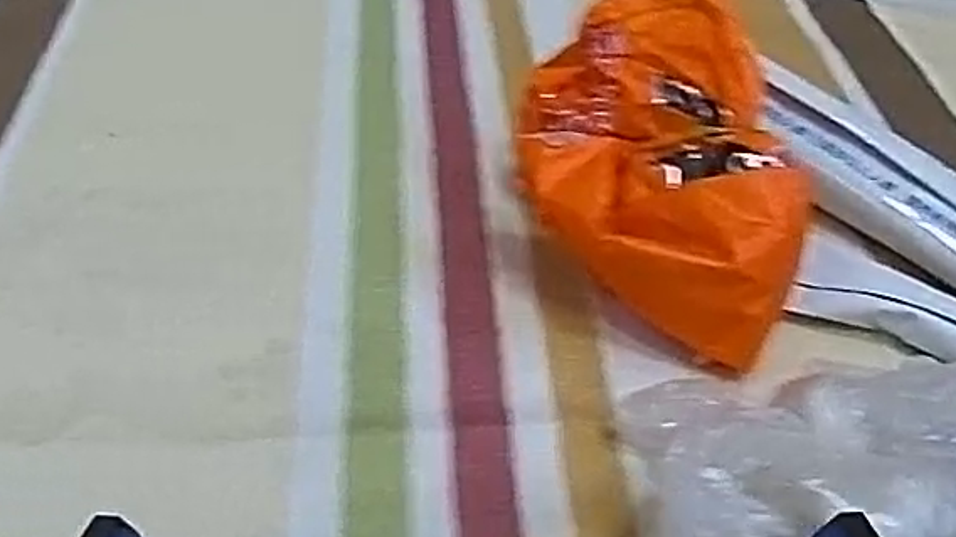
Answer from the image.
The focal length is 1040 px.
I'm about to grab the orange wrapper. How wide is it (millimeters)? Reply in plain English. It's about 52 mm across.
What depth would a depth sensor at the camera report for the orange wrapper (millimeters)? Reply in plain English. The orange wrapper sits about 214 mm away.
